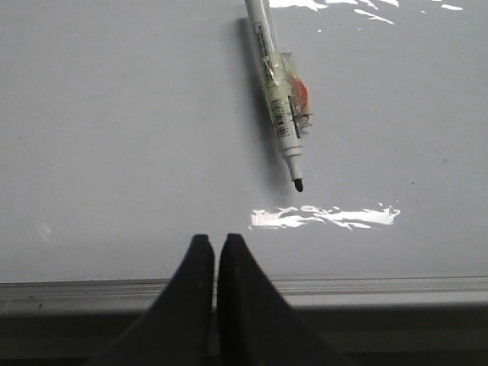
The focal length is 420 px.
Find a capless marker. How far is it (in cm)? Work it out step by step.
Pixel: (274, 95)
Opposite edges: (263, 90), (293, 83)
Apparent size = √((293 − 263)² + (90 − 83)²) = 31 px
True size ≈ 2.0 cm
Depth = focal length × true size / apparent size = 420 × 2.0 / 31 = 27.1 cm
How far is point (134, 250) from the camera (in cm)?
26.5
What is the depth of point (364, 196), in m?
0.27
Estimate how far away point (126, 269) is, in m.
0.26
